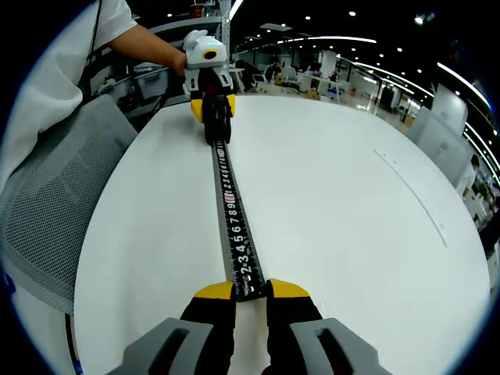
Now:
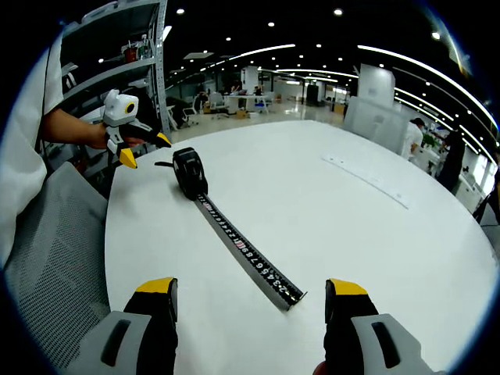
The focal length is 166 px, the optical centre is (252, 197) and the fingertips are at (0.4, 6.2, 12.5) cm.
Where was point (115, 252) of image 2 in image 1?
[119, 179]
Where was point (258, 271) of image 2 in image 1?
[229, 235]
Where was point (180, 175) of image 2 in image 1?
[205, 116]
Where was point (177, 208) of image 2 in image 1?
[193, 150]
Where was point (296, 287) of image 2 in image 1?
[262, 276]
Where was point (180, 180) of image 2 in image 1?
[204, 121]
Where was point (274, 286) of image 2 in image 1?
[237, 261]
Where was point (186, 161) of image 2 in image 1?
[212, 103]
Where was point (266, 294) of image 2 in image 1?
[226, 267]
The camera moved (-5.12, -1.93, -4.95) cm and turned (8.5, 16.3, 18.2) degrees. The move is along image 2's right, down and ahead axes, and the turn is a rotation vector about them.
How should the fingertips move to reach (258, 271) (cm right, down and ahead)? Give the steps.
In image 1: (229, 235)
Lens distortion: small
Without the rotation = (229, 235) rotated by (-8.5, -16.3, -18.2) degrees = (195, 280)
Disparity in x = 195 - 258 = -63 px
Pixels from centre = 195 - 252 = -57 px
Depth = (focal length * move right - pixels from centre * move ahead) / disparity = (166 * (-5.12) - (-57) * (-4.95)) / (-63) = (-849.92 - 282.15) / (-63) = -1132.07 / (-63) = 18.0 cm
Right of the camera: about 0.7 cm
Down from the camera: about 8.5 cm
From the fingertips = (right, down, depth) - fingertips = (0.7, 8.5, 18.0) - (0.4, 6.2, 12.5) = (0.3, 2.3, 5.5) cm
Between the fingers? no
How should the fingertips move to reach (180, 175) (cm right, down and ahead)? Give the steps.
In image 1: (205, 116)
Lens distortion: too large to triangulate
Estimated depth: about 29.4 cm
Right of the camera: about -13.7 cm
Down from the camera: about -4.3 cm
From the fingertips = (right, down, depth) - fingertips = (-13.7, -4.3, 29.4) - (0.4, 6.2, 12.5) = (-14.1, -10.5, 16.9) cm
Between the fingers? no
